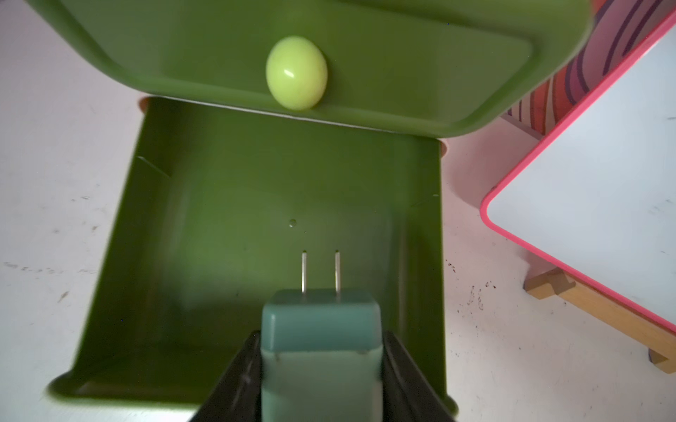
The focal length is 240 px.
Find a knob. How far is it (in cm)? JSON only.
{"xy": [295, 73], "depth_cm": 8.8}
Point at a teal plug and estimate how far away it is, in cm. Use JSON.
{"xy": [320, 321], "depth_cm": 7.3}
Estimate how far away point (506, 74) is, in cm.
9.4
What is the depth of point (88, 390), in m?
0.113
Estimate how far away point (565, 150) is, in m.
0.184
